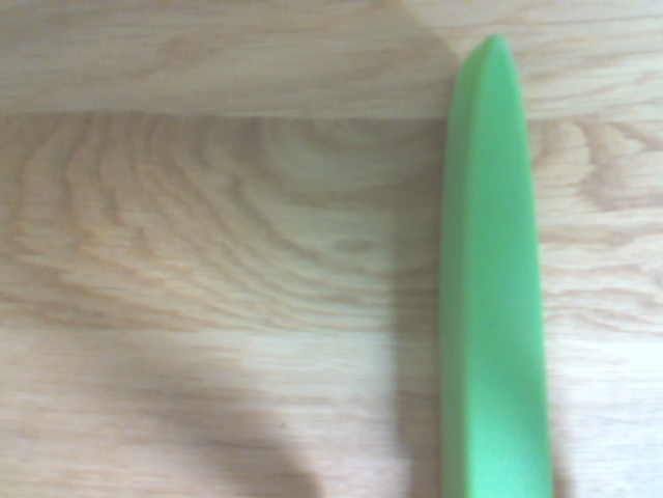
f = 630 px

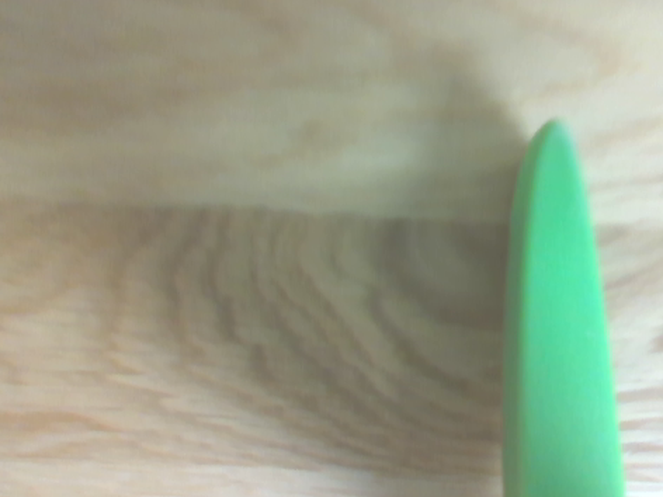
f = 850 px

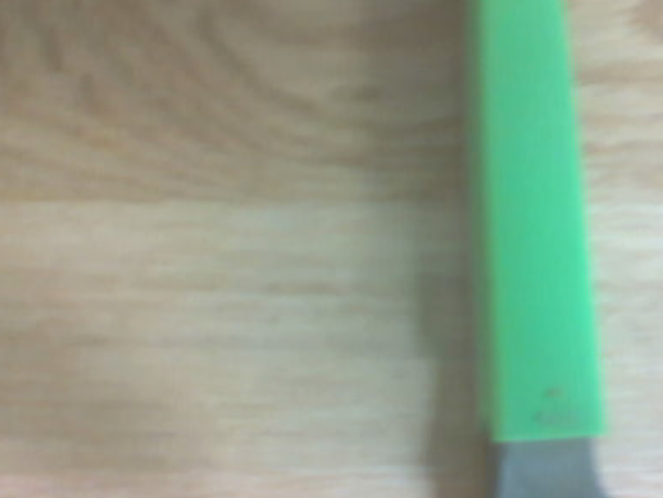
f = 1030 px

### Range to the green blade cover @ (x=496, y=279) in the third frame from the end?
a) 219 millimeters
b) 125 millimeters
b) 125 millimeters

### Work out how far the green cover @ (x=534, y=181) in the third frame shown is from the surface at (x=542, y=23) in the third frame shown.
26 millimeters.

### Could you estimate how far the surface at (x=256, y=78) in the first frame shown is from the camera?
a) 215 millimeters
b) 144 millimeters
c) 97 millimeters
b) 144 millimeters

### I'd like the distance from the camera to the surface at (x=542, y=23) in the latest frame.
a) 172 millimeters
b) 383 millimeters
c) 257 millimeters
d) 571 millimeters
a) 172 millimeters

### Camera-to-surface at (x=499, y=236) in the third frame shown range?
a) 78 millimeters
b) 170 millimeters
b) 170 millimeters

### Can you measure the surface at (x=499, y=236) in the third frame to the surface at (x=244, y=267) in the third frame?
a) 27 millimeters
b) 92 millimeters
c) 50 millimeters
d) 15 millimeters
c) 50 millimeters

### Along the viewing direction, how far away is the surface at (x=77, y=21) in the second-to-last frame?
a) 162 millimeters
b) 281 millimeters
a) 162 millimeters

